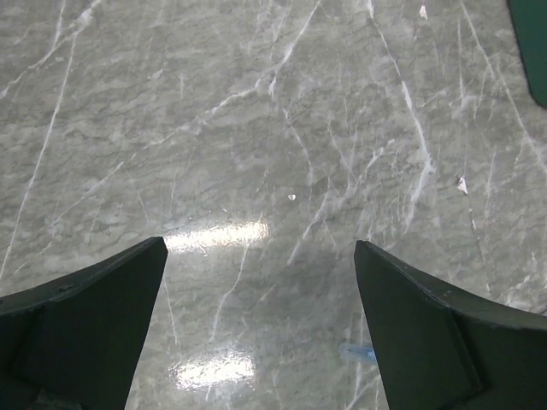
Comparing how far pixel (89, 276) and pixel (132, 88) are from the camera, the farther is pixel (132, 88).
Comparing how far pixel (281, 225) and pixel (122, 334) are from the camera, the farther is pixel (281, 225).
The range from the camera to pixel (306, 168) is 0.343 m.
